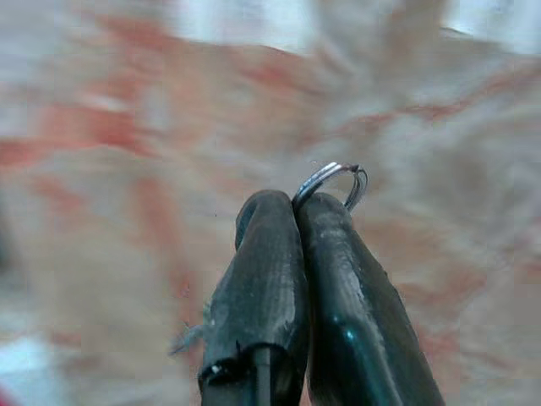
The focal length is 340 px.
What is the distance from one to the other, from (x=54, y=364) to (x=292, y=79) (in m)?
0.39

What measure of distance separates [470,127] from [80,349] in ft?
1.56

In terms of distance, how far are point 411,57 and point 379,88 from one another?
3.7 cm

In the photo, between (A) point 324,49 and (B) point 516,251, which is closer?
(A) point 324,49

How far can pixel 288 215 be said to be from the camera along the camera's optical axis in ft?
0.25

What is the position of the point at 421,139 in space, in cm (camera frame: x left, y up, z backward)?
(-15.6, 5.8, -33.8)

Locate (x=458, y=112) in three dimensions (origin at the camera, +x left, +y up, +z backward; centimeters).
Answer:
(-19.1, 8.5, -33.4)

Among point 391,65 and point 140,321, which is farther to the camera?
point 140,321

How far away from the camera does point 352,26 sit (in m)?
0.28

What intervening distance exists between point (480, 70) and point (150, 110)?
30.3 cm

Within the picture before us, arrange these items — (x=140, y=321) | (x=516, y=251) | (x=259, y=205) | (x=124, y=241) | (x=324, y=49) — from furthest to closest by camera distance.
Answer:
(x=516, y=251)
(x=140, y=321)
(x=124, y=241)
(x=324, y=49)
(x=259, y=205)

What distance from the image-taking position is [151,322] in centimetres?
36.9

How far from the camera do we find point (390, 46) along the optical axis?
291 millimetres

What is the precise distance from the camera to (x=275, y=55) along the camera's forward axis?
27.4 centimetres

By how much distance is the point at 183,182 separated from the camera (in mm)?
305

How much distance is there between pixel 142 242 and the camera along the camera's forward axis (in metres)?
0.32

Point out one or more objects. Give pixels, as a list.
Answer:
- thin metal key ring (331, 180)

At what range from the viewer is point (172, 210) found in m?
0.32
